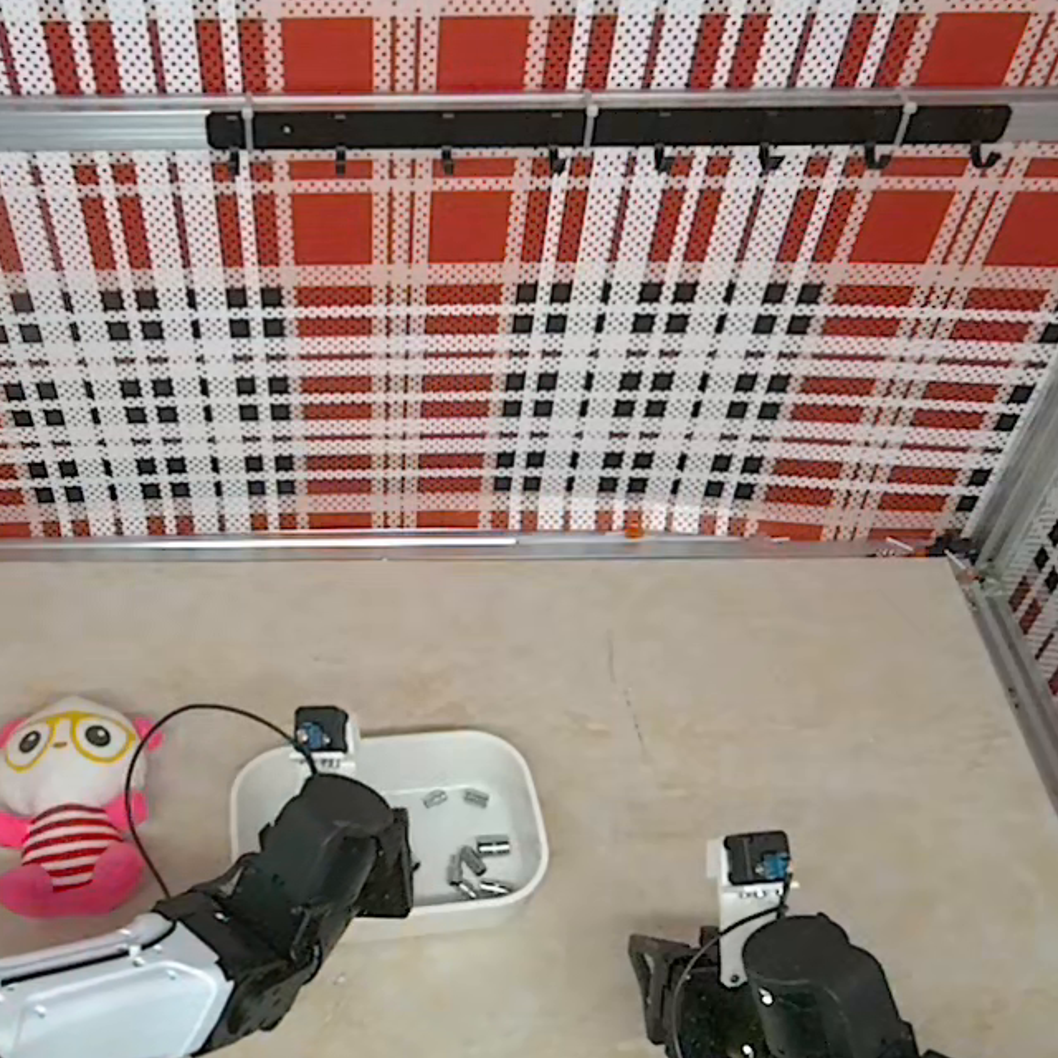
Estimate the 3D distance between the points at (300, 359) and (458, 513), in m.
0.252
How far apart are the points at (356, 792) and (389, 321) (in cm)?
53.8
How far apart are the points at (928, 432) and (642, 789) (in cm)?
47.6
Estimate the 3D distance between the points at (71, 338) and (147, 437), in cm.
13.3
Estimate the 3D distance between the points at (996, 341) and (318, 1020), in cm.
84.7
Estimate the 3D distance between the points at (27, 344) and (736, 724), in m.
0.732
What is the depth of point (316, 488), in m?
1.264
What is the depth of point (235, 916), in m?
0.711
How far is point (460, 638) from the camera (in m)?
1.171
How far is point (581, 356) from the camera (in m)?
1.133
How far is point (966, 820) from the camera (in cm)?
104.5
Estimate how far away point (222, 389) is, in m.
1.152
